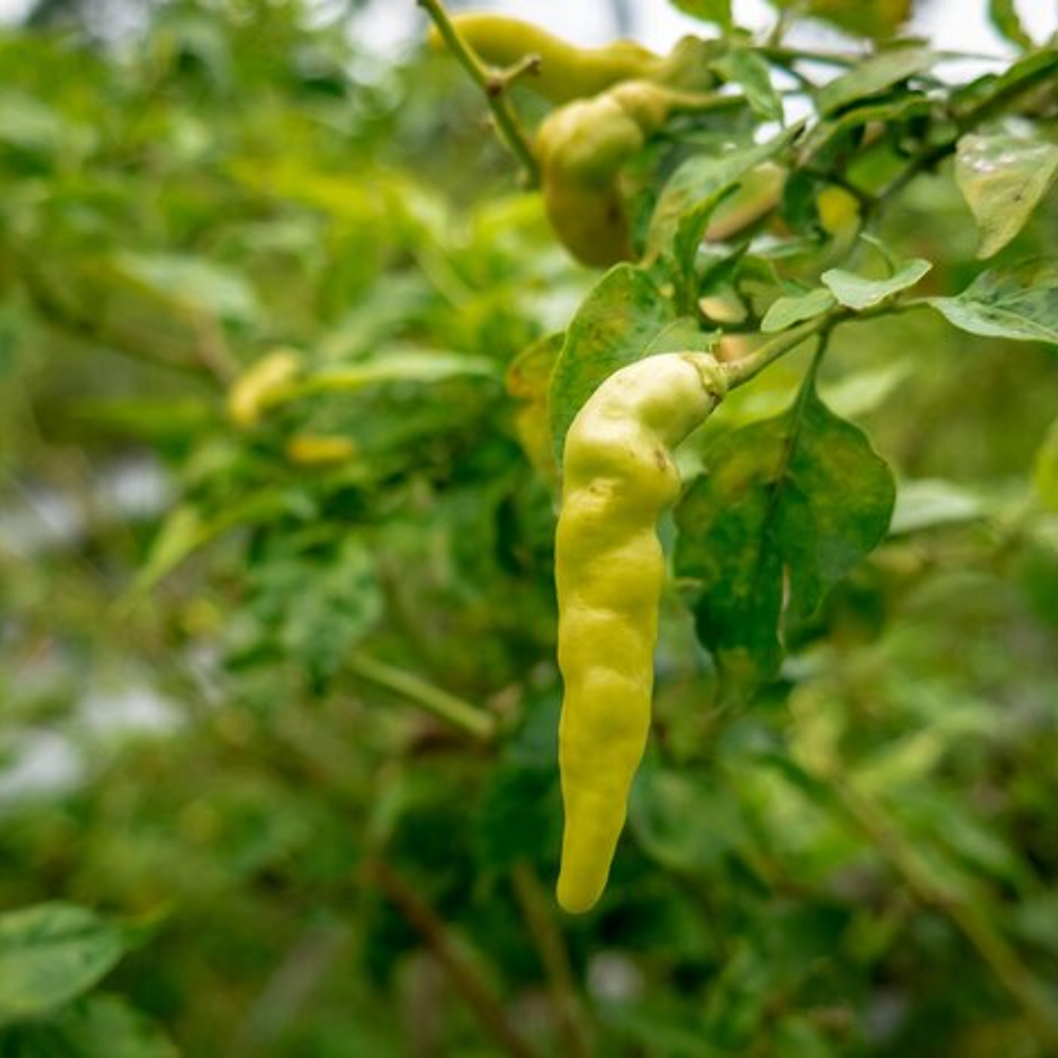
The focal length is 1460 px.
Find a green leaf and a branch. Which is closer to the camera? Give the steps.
Green leaf: pixel (777, 525), depth ≈ 19.8 cm
Branch: pixel (426, 696), depth ≈ 30.6 cm
Compare the depths: 19.8 < 30.6
Answer: green leaf
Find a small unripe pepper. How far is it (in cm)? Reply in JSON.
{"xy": [615, 593], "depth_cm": 16.8}
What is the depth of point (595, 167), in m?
0.215
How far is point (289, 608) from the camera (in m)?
0.267
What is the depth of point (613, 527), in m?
0.169
